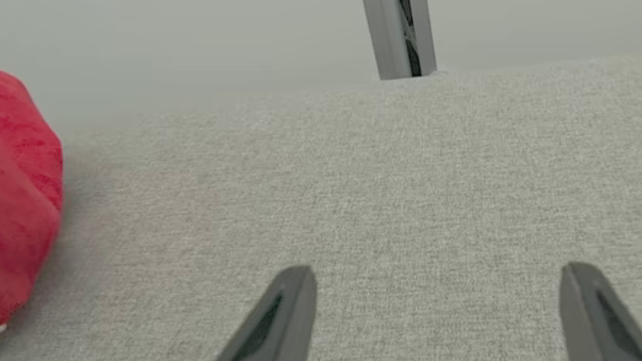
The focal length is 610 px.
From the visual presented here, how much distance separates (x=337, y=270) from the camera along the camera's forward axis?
8.71 inches

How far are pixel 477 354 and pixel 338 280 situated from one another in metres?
0.060

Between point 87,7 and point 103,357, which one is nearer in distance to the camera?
point 103,357

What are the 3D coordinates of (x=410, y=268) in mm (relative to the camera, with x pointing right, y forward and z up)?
(31, 213, -31)

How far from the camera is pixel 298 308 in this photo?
0.311 ft

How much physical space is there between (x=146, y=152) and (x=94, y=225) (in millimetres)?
70

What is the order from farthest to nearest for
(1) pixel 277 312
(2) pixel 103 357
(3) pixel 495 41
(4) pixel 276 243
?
(3) pixel 495 41
(4) pixel 276 243
(2) pixel 103 357
(1) pixel 277 312

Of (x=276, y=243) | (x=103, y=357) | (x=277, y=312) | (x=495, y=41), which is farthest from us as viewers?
(x=495, y=41)

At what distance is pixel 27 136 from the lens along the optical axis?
0.286m

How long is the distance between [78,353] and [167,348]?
0.033 metres

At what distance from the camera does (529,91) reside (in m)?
0.325

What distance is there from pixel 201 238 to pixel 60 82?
56.4cm

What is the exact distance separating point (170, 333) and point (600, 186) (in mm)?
170

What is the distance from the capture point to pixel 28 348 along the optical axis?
22.6 cm

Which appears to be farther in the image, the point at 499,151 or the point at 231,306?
the point at 499,151

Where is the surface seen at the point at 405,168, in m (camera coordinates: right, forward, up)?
(0.038, 0.273, 0.005)

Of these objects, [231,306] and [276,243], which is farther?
[276,243]

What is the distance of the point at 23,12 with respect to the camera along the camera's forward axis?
28.04 inches

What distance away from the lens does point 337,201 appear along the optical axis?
0.261m

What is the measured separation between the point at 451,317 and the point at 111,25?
0.609 metres

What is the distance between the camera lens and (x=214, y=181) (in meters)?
0.301

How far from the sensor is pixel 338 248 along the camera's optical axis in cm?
23.3

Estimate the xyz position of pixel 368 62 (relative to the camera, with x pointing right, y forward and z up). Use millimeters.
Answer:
(52, 670, 128)
